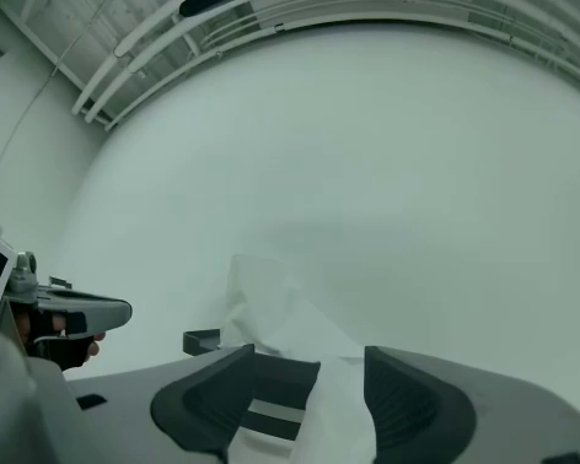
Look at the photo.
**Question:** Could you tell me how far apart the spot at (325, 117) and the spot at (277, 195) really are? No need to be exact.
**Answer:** 20 cm

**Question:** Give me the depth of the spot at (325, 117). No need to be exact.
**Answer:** 35 cm

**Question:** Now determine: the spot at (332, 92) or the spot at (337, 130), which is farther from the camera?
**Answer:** the spot at (332, 92)

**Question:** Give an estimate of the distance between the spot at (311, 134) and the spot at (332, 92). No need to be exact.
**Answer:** 16 cm

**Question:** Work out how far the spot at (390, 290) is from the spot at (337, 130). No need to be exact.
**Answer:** 29 cm

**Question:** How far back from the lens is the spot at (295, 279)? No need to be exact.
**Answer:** 25 cm

